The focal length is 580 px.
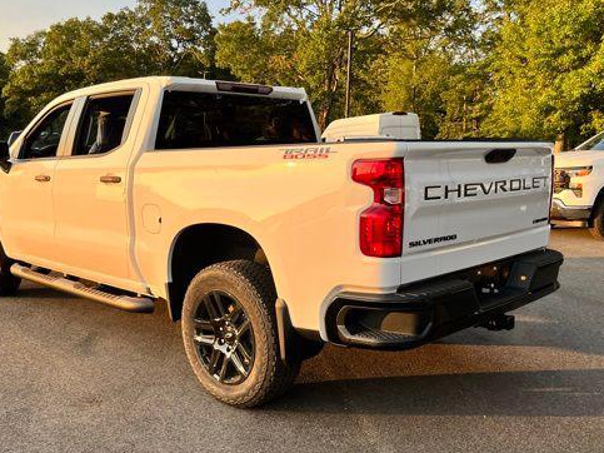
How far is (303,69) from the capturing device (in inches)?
1169

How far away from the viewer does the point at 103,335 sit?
4.59 meters

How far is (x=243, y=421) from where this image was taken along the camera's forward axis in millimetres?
3237

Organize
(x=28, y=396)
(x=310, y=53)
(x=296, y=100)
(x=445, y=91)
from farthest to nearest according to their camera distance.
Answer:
(x=445, y=91)
(x=310, y=53)
(x=296, y=100)
(x=28, y=396)

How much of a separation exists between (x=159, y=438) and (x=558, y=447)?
6.69ft

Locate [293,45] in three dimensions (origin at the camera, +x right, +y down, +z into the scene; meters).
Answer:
(-0.49, -9.56, 31.09)

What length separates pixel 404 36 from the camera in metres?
34.0

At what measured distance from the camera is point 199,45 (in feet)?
179

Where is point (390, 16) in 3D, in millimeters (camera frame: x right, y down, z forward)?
(4453, -10584, 30066)

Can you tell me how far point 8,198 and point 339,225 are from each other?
3718 mm

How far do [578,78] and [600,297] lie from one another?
39.7ft

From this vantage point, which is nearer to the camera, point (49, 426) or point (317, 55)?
point (49, 426)

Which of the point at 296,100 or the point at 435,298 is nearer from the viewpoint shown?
the point at 435,298

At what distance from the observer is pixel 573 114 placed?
56.9 ft

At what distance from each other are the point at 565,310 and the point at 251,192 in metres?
3.73

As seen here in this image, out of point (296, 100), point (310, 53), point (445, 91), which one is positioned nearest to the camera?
point (296, 100)

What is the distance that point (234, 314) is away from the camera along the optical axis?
342 centimetres

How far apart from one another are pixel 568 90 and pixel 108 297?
51.4ft

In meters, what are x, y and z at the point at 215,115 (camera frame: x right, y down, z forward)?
(-0.66, -0.85, 4.46)

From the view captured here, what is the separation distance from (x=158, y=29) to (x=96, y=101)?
5261 cm

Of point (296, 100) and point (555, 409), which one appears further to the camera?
point (296, 100)

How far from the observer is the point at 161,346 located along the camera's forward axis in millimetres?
4393

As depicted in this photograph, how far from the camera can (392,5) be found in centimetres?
2922
